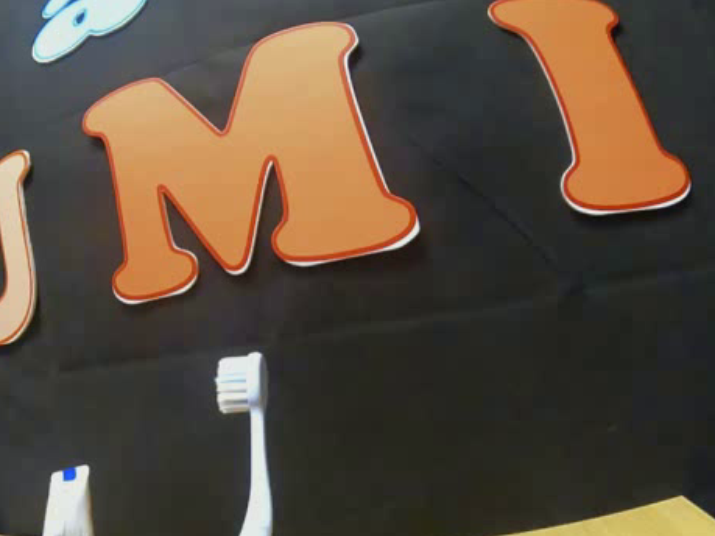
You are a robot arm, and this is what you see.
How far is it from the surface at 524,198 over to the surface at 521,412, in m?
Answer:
Roughly 0.223 m
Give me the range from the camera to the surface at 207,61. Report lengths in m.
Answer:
Roughly 0.527 m
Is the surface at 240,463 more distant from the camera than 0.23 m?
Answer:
Yes
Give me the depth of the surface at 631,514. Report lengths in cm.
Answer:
Roughly 40.2 cm
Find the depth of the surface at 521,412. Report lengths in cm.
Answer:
Roughly 44.6 cm
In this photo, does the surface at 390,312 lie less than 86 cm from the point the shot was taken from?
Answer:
Yes
